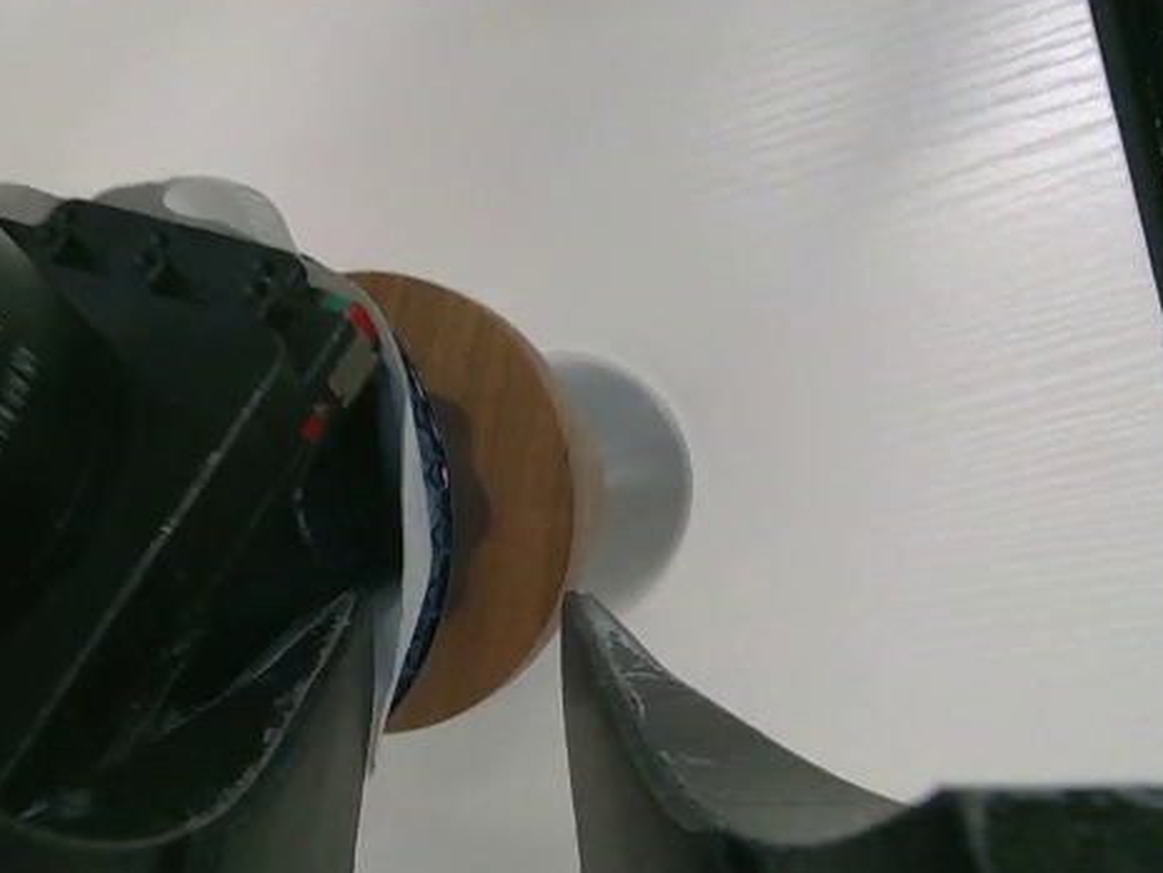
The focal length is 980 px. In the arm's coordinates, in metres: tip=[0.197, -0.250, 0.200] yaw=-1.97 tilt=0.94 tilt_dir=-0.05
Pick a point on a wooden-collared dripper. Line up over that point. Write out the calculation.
Wooden-collared dripper: at (496, 501)
Where the gripper would land: (559, 585)
Error right in the image: about -0.013 m
Error up in the image: about 0.015 m
Image right, in the arm's axes = (cos(yaw), sin(yaw)) = (cos(-1.97), sin(-1.97)) = (-0.389, -0.921)
Image up, in the arm's axes = (-sin(yaw), cos(yaw)) = (0.921, -0.389)
Move = error right * image right + error up * image up = -0.013 * (-0.389, -0.921) + 0.015 * (0.921, -0.389) = (0.019, 0.006) m
Goal = tip + move = (0.197, -0.250) + (0.019, 0.006) = (0.216, -0.244) m
Distance to move = sqrt(0.019^2 + 0.006^2) = 0.01992 m
Already lined up (within 0.02 m)? 0.01992 < 0.02, so yes
